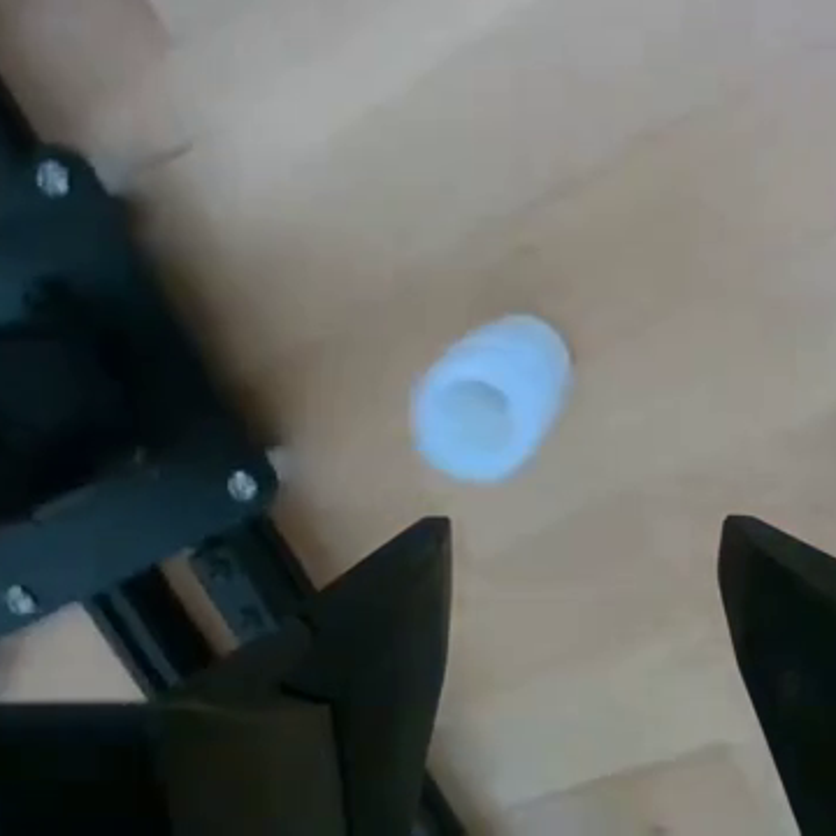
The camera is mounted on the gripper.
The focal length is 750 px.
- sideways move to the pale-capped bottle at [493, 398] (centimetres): 1.5 left
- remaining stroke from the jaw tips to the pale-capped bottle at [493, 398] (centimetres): 7.5
